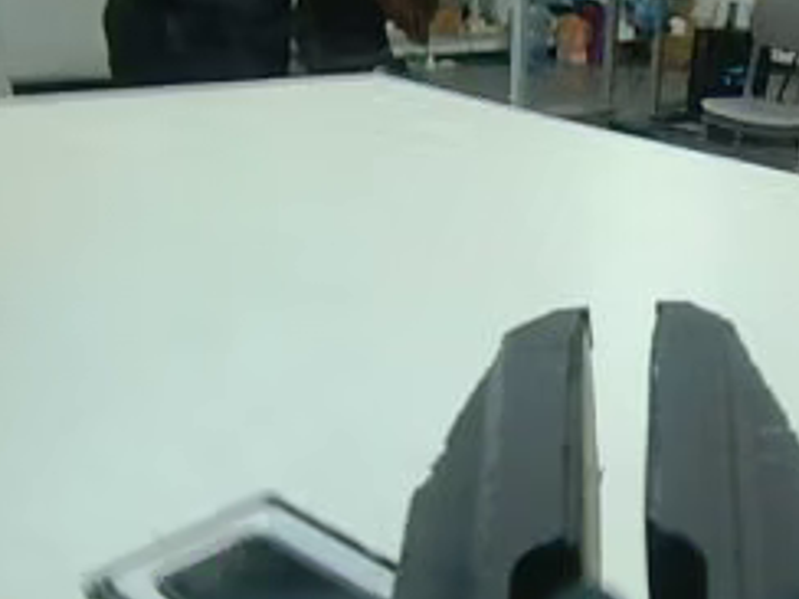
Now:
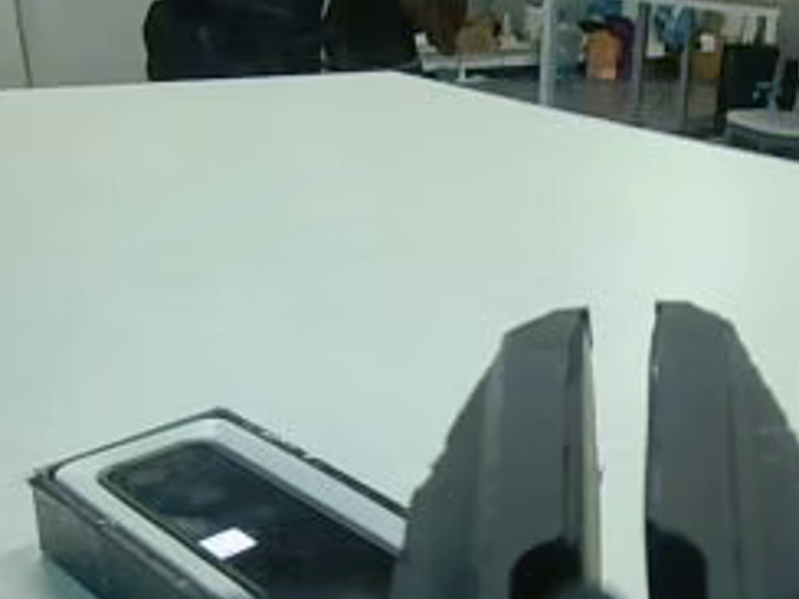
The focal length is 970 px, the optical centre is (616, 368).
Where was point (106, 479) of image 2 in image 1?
[163, 586]
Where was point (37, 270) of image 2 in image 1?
[45, 320]
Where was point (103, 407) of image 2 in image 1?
[134, 482]
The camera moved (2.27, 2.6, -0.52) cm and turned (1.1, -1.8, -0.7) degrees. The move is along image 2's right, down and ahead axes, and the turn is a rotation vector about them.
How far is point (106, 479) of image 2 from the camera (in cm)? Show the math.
Match in image 1: (163, 586)
Lens distortion: small
Corrected for the turn = (163, 586) rotated by (-1.1, 1.8, 0.7) degrees = (195, 597)
Shift in y = 597 − 479 = 118 px
Pixels from centre = 597 − 368 = 229 px
Depth = (focal length × move down − pixels from centre × move ahead) ÷ shift = (970 × 2.6 − 229 × (-0.52)) ÷ 118 = (2522 − (-119.08)) ÷ 118 = 2641.08 ÷ 118 = 22.4 cm
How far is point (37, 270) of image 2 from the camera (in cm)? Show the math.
Match in image 1: (45, 320)
Lens distortion: small
Corrected for the turn = (45, 320) rotated by (-1.1, 1.8, 0.7) degrees = (86, 333)
Shift in y = 333 − 270 = 63 px
Pixels from centre = 333 − 368 = -35 px
Depth = (focal length × move down − pixels from centre × move ahead) ÷ shift = (970 × 2.6 − (-35) × (-0.52)) ÷ 63 = (2522 − 18.2) ÷ 63 = 2503.8 ÷ 63 = 39.7 cm
